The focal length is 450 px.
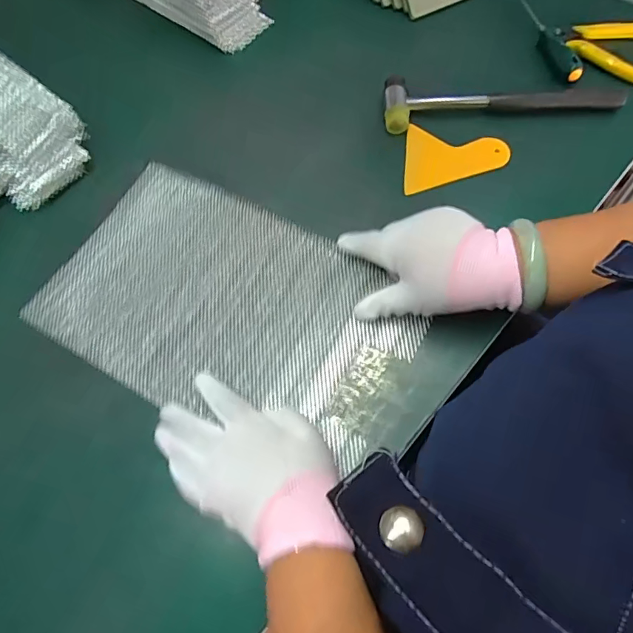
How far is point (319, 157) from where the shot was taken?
513 millimetres

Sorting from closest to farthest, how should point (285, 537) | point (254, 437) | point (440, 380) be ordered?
1. point (285, 537)
2. point (254, 437)
3. point (440, 380)

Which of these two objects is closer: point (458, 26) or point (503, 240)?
point (503, 240)

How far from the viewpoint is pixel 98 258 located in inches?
17.20

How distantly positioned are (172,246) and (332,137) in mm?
210

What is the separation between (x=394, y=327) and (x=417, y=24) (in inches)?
14.62

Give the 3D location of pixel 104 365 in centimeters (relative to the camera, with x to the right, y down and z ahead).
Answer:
(-18.7, 4.3, 40.0)

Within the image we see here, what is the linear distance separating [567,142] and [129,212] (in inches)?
18.51

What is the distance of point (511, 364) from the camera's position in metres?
0.29

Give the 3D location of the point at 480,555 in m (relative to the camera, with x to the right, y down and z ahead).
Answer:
(0.053, 0.077, 0.145)

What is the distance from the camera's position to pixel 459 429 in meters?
0.32

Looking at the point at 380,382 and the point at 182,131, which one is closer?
the point at 380,382

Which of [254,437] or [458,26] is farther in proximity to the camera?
[458,26]

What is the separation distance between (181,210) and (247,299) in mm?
120

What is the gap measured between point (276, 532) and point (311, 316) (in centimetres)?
17.9

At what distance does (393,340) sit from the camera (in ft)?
1.29

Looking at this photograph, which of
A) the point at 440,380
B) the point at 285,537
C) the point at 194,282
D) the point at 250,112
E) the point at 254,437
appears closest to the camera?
the point at 285,537

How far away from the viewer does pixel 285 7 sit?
1.814 feet

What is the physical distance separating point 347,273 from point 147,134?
1.033 feet

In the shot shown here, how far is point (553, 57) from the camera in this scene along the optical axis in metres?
0.48

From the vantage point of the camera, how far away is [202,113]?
50.8 cm

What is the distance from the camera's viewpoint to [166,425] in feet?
1.21

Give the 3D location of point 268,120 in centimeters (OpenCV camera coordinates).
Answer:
(-5.2, -21.5, 49.7)
